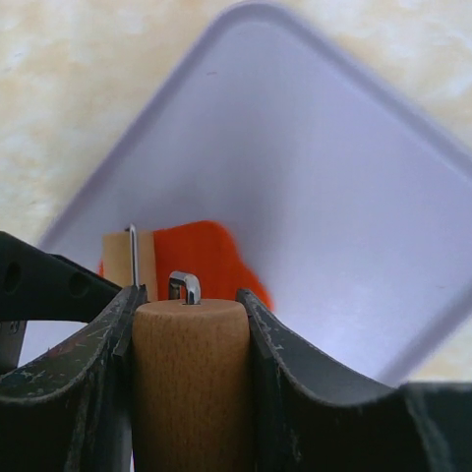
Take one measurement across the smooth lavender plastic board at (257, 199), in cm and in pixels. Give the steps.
Actual span ≈ 22.8 cm
Edges: (144, 110), (437, 343)
Span in pixels = √((437 − 144)² + (343 − 110)²) = 374 px
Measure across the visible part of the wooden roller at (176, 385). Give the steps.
Actual span ≈ 2.8 cm
Edges: (134, 387), (250, 384)
Span in pixels = √((250 − 134)² + (387 − 384)²) = 116 px
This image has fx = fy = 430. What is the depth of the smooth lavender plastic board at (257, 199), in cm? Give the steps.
Depth = focal length × actual span ÷ span in pixels = 430 × 22.8 ÷ 374 = 26.2 cm
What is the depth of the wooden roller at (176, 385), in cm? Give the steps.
Depth = focal length × actual span ÷ span in pixels = 430 × 2.8 ÷ 116 = 10.4 cm
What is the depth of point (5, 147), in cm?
29.0
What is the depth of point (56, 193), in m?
0.285
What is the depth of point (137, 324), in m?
0.106
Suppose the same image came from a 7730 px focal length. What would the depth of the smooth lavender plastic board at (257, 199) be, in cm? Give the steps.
Depth = focal length × actual span ÷ span in pixels = 7730 × 22.8 ÷ 374 = 471.2 cm
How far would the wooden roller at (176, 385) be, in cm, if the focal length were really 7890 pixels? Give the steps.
Depth = focal length × actual span ÷ span in pixels = 7890 × 2.8 ÷ 116 = 190.4 cm
